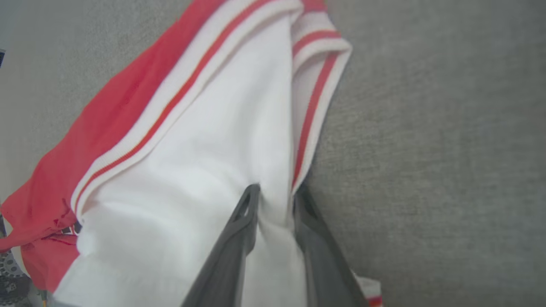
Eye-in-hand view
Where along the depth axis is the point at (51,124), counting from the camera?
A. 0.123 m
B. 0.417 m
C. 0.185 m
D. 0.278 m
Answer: C
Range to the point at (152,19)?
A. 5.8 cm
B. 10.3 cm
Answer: B
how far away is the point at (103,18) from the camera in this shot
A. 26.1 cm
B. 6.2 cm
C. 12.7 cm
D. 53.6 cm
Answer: C
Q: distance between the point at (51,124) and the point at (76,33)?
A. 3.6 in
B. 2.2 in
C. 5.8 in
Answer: A
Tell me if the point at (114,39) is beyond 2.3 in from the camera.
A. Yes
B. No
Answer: A
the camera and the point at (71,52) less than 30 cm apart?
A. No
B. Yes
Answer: B
